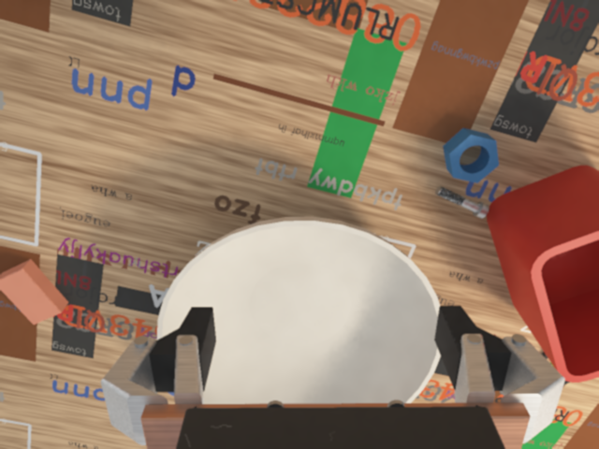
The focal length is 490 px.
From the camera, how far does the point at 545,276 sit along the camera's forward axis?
0.318m

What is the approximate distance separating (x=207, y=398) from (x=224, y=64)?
211 mm

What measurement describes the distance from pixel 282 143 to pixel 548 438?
0.327m

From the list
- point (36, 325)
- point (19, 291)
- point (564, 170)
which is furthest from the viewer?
point (36, 325)

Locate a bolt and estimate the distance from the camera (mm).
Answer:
[463,202], 288 mm

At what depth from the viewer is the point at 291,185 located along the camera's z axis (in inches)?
11.42

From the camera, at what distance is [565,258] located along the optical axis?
1.023 ft

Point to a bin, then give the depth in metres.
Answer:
[567,276], 0.318 metres

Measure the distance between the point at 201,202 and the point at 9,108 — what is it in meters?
0.115

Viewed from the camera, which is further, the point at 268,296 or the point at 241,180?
the point at 268,296

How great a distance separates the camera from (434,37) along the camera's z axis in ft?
0.828

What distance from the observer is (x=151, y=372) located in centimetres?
16.3

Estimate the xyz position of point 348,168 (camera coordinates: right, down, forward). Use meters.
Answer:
(0.029, -0.033, 0.285)

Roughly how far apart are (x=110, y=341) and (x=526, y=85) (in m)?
0.313

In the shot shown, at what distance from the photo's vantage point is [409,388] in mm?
314

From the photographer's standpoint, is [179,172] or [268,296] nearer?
[179,172]

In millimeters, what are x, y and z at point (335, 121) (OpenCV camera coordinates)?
(20, -58, 272)

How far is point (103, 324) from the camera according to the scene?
13.24 inches

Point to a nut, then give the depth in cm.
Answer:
(479, 164), 27.8 cm

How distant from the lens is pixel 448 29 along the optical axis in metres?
0.251

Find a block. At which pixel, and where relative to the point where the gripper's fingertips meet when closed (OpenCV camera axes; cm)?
[32,292], offset (-18.0, 0.5, 12.1)

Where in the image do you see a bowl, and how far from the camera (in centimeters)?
(309, 314), 32.9 centimeters
